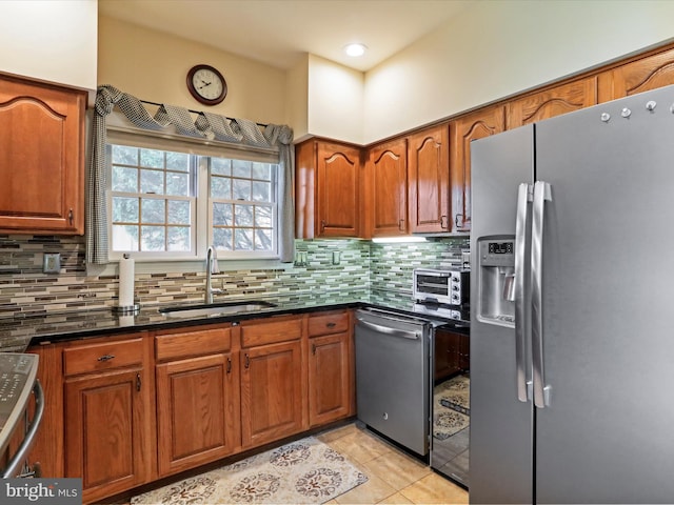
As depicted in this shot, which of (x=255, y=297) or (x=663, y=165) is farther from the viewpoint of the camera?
(x=255, y=297)

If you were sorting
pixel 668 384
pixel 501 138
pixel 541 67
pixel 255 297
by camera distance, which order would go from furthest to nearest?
pixel 255 297, pixel 541 67, pixel 501 138, pixel 668 384

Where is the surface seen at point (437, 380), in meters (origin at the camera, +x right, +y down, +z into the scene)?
(0.56, 0.71, 2.13)

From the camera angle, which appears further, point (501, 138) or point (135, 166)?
point (135, 166)

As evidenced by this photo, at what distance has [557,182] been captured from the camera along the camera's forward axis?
1.35m

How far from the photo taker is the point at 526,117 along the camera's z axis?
2078 mm

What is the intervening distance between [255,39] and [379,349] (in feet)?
7.46

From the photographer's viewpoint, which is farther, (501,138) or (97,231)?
(97,231)

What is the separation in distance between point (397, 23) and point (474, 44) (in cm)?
52

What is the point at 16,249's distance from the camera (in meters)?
2.14

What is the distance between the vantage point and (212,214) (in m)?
2.83

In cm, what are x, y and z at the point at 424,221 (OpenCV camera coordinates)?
(60, -21, 263)

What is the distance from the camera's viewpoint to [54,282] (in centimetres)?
223

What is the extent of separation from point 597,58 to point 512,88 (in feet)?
1.35

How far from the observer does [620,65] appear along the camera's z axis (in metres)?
1.74

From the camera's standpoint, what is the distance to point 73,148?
2.02 m

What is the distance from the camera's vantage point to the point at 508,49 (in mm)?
2133

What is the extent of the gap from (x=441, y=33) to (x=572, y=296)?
1.99 m

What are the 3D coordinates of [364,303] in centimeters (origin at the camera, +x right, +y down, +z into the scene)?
(20, 36, 269)

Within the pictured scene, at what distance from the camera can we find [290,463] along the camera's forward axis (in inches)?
90.3

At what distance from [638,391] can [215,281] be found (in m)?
2.43

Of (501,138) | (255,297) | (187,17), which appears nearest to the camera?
(501,138)

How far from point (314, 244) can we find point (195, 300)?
1066 mm
